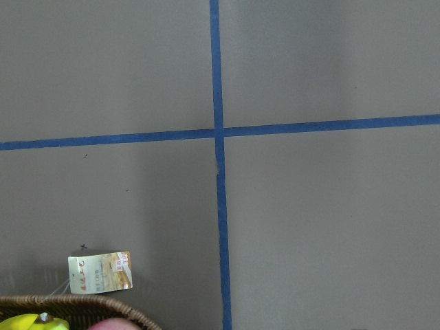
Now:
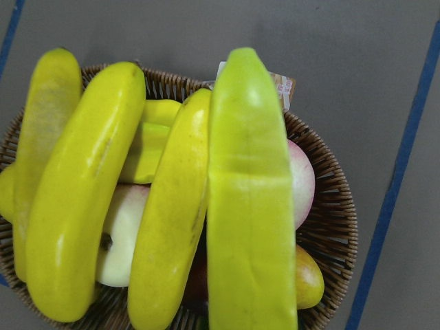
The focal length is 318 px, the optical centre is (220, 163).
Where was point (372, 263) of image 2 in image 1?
out of view
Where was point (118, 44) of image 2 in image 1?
out of view
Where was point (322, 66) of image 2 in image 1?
[145, 234]
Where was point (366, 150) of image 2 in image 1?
[197, 290]
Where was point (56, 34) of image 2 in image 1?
out of view
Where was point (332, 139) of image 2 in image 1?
[170, 289]
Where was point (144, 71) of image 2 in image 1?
[2, 300]
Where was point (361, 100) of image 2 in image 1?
[182, 252]
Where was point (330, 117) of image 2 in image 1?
[163, 272]
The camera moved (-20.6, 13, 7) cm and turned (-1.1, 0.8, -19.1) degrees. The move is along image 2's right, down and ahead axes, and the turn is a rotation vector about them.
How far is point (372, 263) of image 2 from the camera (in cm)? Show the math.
Match in image 1: out of view, so can't triangulate
Depth by eye: about 28.4 cm
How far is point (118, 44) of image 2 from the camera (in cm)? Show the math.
Match in image 1: out of view, so can't triangulate
Depth by eye: about 31.6 cm
